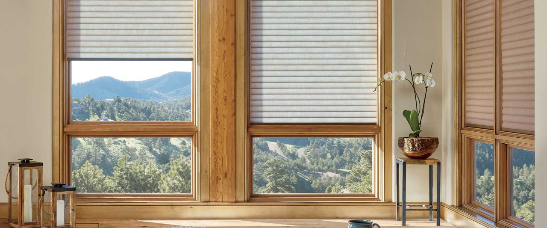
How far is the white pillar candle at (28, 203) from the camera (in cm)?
319.5
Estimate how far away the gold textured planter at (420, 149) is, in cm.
338.1
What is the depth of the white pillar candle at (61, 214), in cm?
300.4
